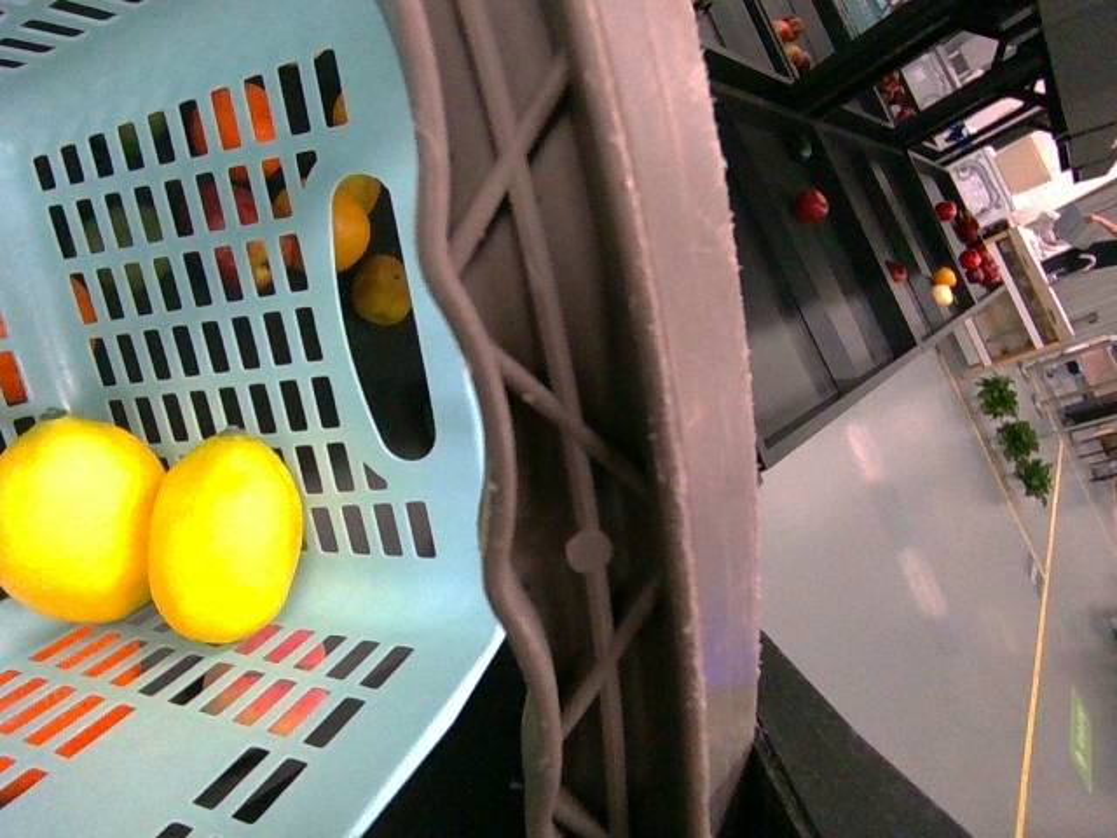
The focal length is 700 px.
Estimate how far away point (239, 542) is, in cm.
26.0
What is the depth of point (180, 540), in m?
0.25
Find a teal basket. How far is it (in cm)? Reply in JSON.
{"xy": [142, 732], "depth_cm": 23.4}
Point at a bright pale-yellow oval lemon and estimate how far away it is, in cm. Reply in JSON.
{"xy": [79, 479], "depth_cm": 25.5}
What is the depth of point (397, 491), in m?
0.28
